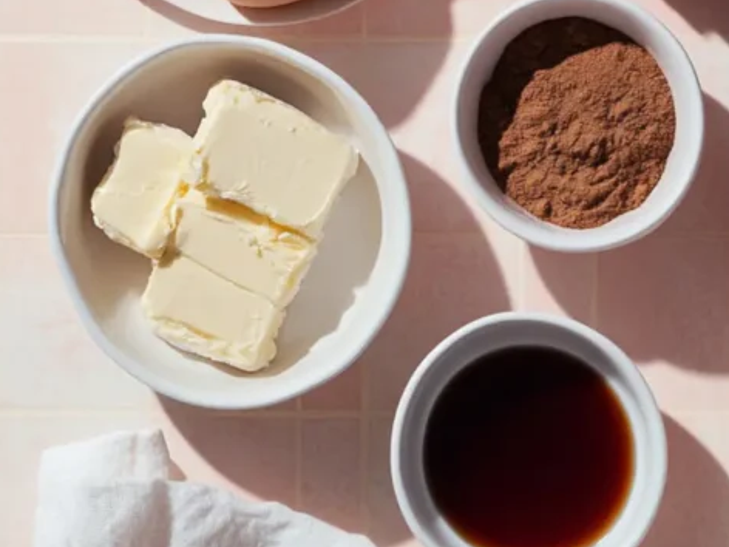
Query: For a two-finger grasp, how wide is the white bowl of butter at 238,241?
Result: 11.6 cm
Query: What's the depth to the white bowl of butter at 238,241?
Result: 67.5 cm
